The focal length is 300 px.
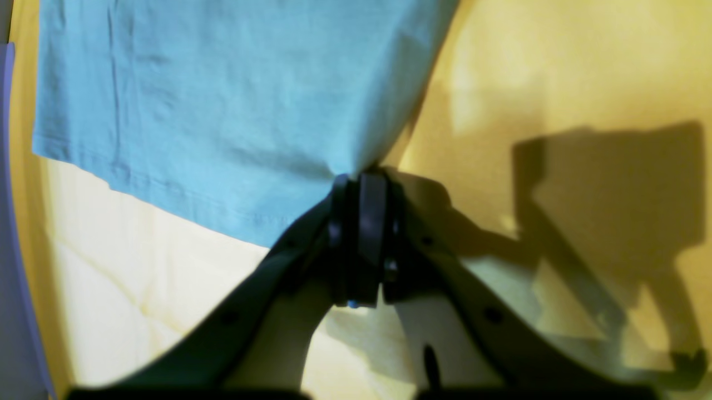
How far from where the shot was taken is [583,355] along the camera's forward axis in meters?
0.100

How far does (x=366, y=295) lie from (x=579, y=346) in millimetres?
73

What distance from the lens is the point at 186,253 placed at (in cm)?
20.7

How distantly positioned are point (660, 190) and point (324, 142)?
0.113 m

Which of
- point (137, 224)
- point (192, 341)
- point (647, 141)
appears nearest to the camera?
point (192, 341)

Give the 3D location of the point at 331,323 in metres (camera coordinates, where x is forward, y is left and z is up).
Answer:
(0.155, 0.016, -0.062)

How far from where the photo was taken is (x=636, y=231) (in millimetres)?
85

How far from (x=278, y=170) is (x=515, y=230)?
108mm

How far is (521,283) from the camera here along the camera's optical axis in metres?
0.104

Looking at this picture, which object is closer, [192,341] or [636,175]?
[192,341]

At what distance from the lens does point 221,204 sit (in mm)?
177

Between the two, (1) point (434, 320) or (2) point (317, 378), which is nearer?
(1) point (434, 320)

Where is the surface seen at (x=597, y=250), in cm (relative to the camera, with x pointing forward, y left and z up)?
(9.1, -7.1, -1.4)

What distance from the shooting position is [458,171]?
0.349 ft

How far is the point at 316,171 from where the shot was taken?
0.142 metres

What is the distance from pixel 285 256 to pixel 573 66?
9.4 cm

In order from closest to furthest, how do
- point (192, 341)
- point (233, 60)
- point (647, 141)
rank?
1. point (192, 341)
2. point (647, 141)
3. point (233, 60)

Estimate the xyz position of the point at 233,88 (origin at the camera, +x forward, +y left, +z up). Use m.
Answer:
(0.150, 0.064, 0.057)

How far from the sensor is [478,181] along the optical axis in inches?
4.09

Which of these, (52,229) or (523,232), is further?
(52,229)

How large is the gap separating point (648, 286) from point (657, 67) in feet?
0.197

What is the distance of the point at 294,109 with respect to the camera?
0.137 metres

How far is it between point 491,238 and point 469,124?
4.0 centimetres
